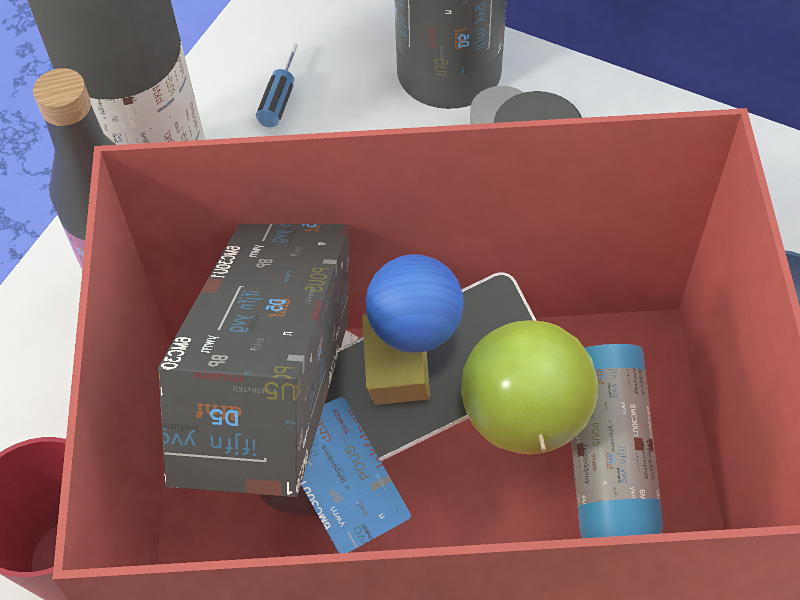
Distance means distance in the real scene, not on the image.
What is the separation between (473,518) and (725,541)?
0.26 metres

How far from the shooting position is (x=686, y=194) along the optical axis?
78.4 centimetres

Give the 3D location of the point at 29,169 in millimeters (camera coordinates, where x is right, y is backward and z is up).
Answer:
(-654, -2184, 230)

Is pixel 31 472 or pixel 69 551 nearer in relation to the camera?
pixel 69 551

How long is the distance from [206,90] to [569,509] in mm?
465

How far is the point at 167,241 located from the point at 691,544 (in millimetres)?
387

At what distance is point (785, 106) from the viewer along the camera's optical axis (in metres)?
1.10

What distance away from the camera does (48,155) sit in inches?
86.61

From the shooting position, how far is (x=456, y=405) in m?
0.77

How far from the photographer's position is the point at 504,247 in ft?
2.70

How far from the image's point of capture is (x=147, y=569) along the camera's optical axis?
582 mm

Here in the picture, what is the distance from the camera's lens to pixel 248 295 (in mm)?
690

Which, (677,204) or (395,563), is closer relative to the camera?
(395,563)

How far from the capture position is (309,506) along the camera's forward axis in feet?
2.65

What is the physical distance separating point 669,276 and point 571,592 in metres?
0.30

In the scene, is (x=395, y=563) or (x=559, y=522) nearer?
(x=395, y=563)

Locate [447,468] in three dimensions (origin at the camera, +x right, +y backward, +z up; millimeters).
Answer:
(32, -841, -114)

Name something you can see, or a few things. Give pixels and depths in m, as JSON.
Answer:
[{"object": "card", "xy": [349, 482], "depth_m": 0.745}, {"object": "bottle", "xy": [617, 450], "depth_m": 0.743}]
